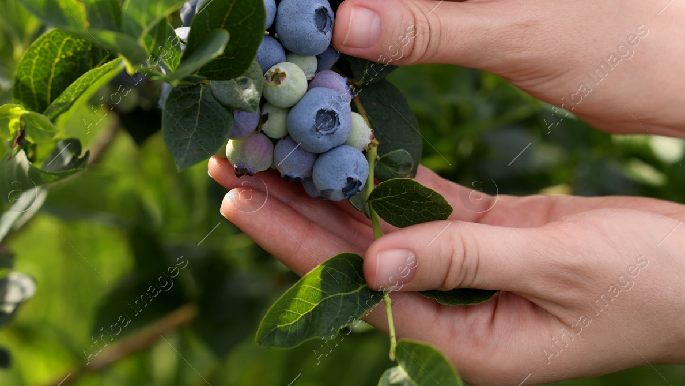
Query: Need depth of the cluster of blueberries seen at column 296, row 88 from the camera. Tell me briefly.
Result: It's about 0.217 metres away.
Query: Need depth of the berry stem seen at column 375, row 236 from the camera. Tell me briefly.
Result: It's about 0.231 metres away.
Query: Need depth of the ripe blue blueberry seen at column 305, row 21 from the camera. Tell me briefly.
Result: It's about 0.217 metres away.
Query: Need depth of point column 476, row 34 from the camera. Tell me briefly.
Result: It's about 0.256 metres away.
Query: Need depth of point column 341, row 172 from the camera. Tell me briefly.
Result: It's about 0.219 metres away.
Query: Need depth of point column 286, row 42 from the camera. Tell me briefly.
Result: It's about 0.220 metres away.
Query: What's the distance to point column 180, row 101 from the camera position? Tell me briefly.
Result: It's about 0.209 metres away.
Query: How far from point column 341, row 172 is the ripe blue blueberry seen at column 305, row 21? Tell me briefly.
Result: Somewhere around 0.036 metres.
